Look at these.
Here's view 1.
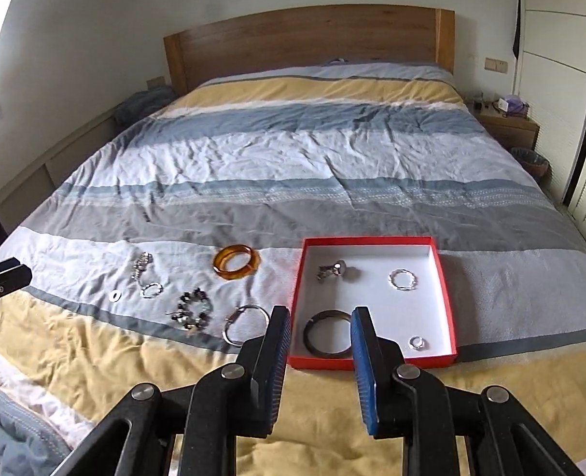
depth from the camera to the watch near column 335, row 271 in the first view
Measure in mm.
443
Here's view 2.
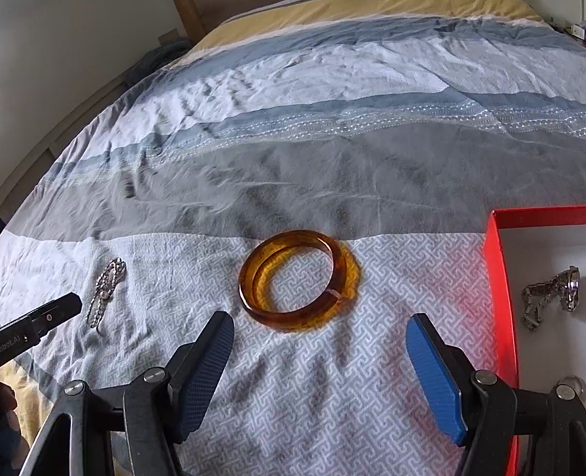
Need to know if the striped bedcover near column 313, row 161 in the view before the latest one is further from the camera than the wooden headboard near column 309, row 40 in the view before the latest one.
no
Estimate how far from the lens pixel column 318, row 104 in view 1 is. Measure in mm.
1193
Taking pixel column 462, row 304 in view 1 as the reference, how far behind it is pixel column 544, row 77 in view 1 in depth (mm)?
664
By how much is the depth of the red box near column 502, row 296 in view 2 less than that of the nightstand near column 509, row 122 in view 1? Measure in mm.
1131
